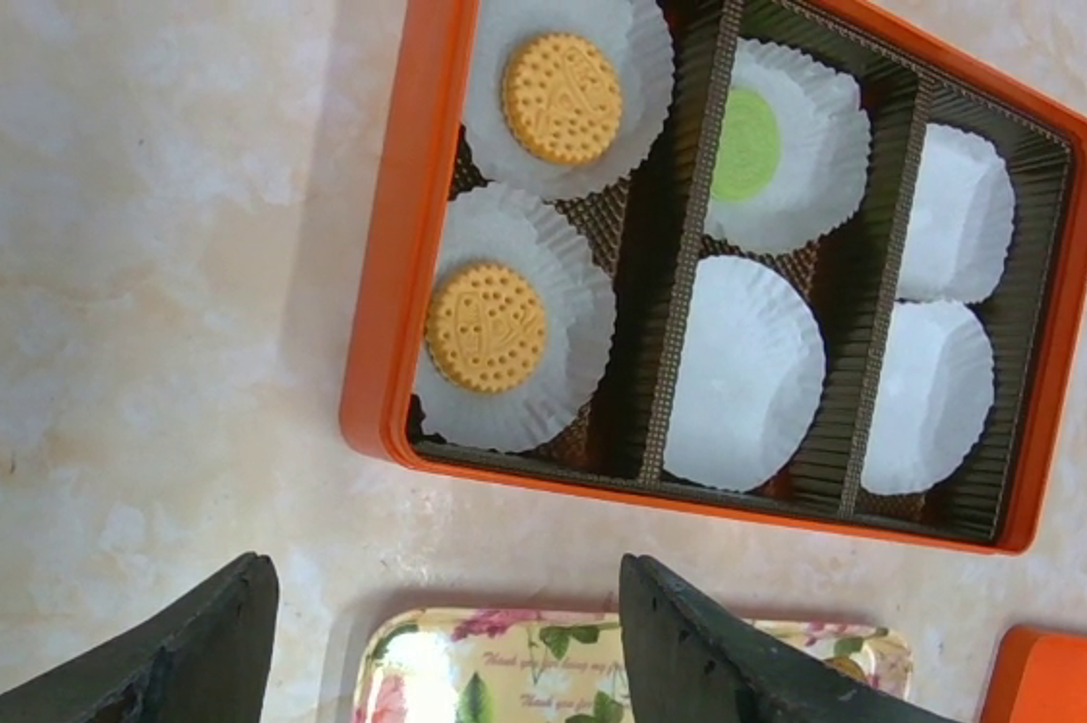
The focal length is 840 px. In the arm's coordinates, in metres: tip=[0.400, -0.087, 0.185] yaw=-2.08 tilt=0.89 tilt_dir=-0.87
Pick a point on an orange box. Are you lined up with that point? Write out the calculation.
Orange box: pixel (981, 517)
Where the gripper would land if lowered straight down: (260, 494)
Error right in the picture ≈ 0.337 m
Error up in the picture ≈ -0.018 m
Picture right, in the arm's axes = (cos(yaw), sin(yaw)) = (cos(-2.08), sin(-2.08)) = (-0.487, -0.873)
Picture up, in the arm's axes = (-sin(yaw), cos(yaw)) = (0.873, -0.487)
Move = error right * picture right + error up * picture up = 0.337 * (-0.487, -0.873) + (-0.018) * (0.873, -0.487) = (-0.180, -0.285) m
Target = tip + move = (0.400, -0.087) + (-0.180, -0.285) = (0.220, -0.372) m
Distance to move = sqrt((-0.180)^2 + (-0.285)^2) = 0.337 m
Lined up (within 0.02 m)? 0.337 >= 0.02, so no
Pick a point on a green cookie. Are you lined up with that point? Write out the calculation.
Green cookie: pixel (747, 149)
Where the gripper would land if lowered straight down: (260, 494)
Error right in the picture ≈ 0.204 m
Error up in the picture ≈ 0.144 m
Picture right, in the arm's axes = (cos(yaw), sin(yaw)) = (cos(-2.08), sin(-2.08)) = (-0.487, -0.873)
Picture up, in the arm's axes = (-sin(yaw), cos(yaw)) = (0.873, -0.487)
Move = error right * picture right + error up * picture up = 0.204 * (-0.487, -0.873) + 0.144 * (0.873, -0.487) = (0.026, -0.248) m
Target = tip + move = (0.400, -0.087) + (0.026, -0.248) = (0.426, -0.335) m
Distance to move = sqrt(0.026^2 + (-0.248)^2) = 0.249 m
Lined up (within 0.02 m)? 0.249 >= 0.02, so no
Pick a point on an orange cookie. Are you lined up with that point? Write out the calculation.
Orange cookie: pixel (559, 95)
Where the gripper would land if lowered straight down: (260, 494)
Error right in the picture ≈ 0.108 m
Error up in the picture ≈ 0.150 m
Picture right, in the arm's axes = (cos(yaw), sin(yaw)) = (cos(-2.08), sin(-2.08)) = (-0.487, -0.873)
Picture up, in the arm's axes = (-sin(yaw), cos(yaw)) = (0.873, -0.487)
Move = error right * picture right + error up * picture up = 0.108 * (-0.487, -0.873) + 0.150 * (0.873, -0.487) = (0.078, -0.167) m
Target = tip + move = (0.400, -0.087) + (0.078, -0.167) = (0.478, -0.254) m
Distance to move = sqrt(0.078^2 + (-0.167)^2) = 0.184 m
Lined up (within 0.02 m)? 0.184 >= 0.02, so no
